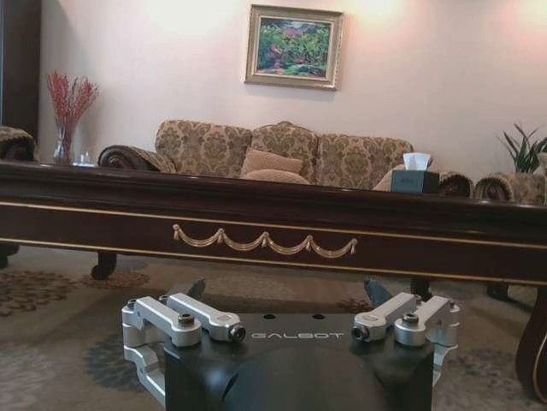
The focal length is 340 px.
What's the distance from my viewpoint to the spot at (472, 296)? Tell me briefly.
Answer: The camera sees the spot at (472, 296) at a depth of 177.2 centimetres.
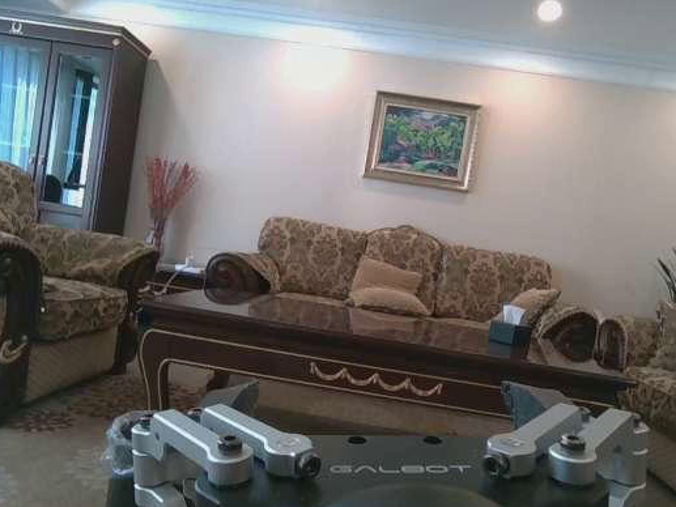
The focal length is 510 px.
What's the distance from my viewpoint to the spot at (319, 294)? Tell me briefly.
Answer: The camera sees the spot at (319, 294) at a depth of 355.7 centimetres.
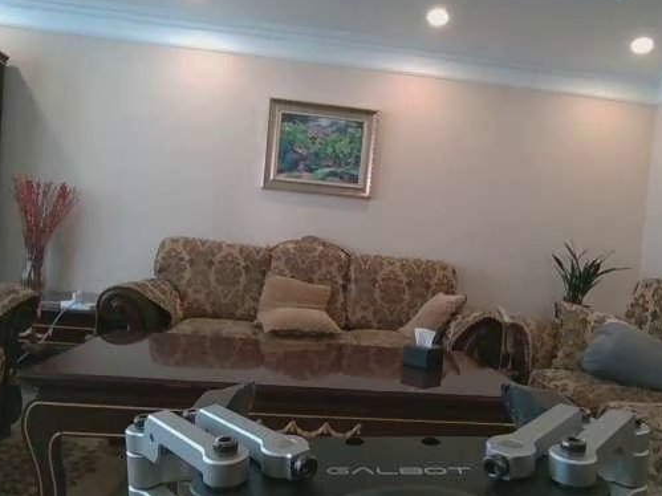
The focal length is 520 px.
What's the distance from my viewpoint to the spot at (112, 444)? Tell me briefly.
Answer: The camera sees the spot at (112, 444) at a depth of 236.1 centimetres.
